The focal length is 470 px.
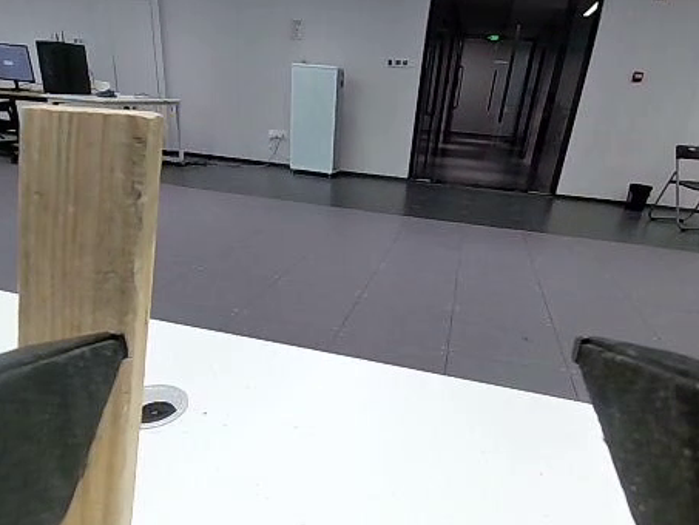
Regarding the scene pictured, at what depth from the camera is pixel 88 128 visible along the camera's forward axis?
13.1 centimetres

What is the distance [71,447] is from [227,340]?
1.374 ft

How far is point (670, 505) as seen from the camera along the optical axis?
6.5 cm

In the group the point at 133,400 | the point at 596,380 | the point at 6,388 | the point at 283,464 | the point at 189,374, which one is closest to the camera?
the point at 6,388

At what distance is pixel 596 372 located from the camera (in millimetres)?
88

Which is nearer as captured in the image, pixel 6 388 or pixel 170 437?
pixel 6 388

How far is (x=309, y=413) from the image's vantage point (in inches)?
14.93

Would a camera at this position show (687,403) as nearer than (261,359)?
Yes

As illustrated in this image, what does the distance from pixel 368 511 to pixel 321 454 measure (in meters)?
0.06

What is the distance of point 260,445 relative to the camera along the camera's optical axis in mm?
338

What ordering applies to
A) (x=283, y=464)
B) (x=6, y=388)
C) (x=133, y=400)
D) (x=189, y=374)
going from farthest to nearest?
1. (x=189, y=374)
2. (x=283, y=464)
3. (x=133, y=400)
4. (x=6, y=388)

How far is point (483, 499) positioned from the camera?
0.30 m

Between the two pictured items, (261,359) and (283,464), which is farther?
(261,359)

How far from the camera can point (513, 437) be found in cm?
36.6

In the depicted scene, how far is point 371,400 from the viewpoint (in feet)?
1.32

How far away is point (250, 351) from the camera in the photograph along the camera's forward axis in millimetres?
467

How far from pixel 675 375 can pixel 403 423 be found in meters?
0.33

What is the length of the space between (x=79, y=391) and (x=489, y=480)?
311 mm

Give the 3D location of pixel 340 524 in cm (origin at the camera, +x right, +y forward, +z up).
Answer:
(-0.6, 27.5, -16.3)

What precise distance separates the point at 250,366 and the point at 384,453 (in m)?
0.17

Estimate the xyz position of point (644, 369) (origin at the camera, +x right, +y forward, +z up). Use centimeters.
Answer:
(4.7, 7.4, -1.7)

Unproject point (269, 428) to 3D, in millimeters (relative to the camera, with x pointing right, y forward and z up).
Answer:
(-63, 357, -131)
